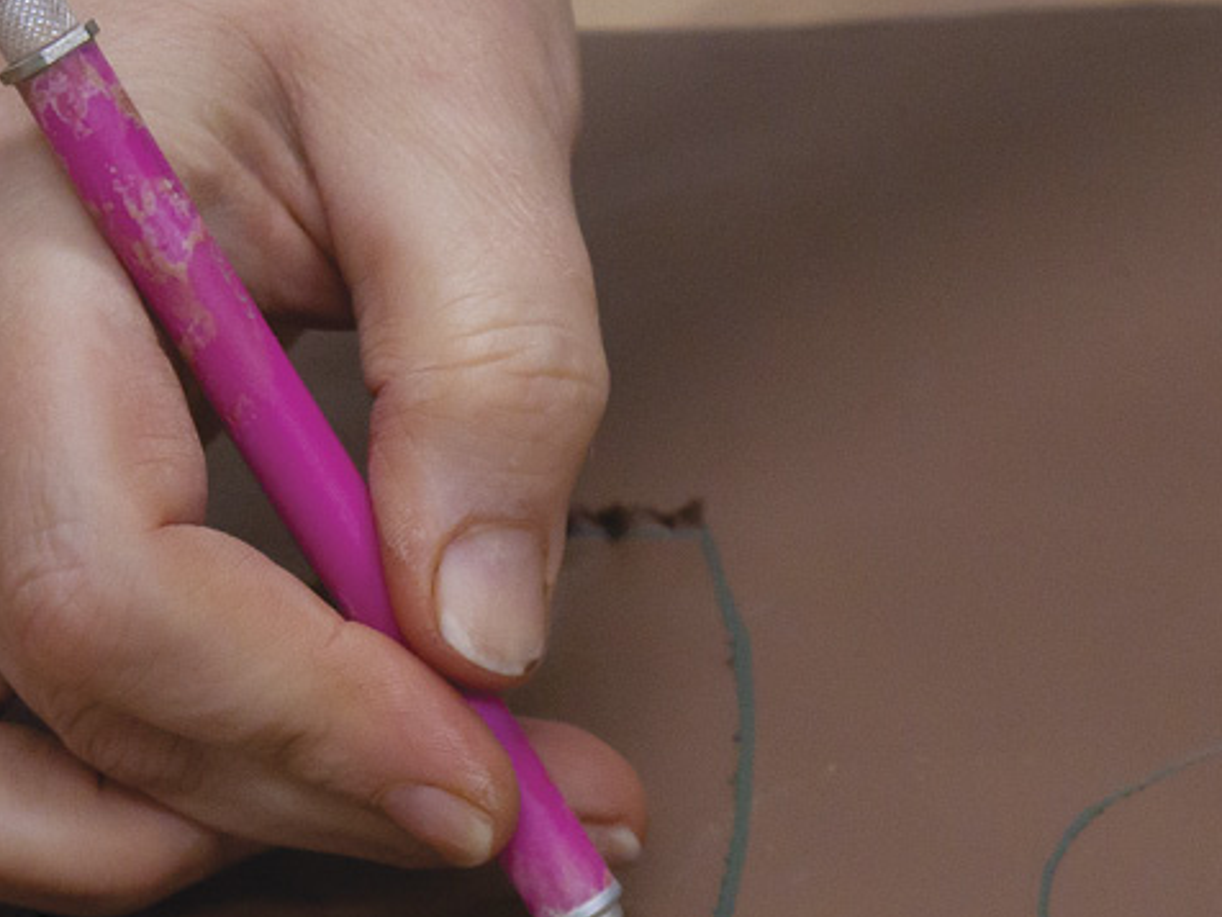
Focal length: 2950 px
Let me know the depth of the pink handle grip located at 273,419. (in centimeters)
25.8
Let me know the depth of pixel 1197,756. (in centimeters)
27.2
Let me know the depth of pixel 745,887. (in centimeters)
27.2
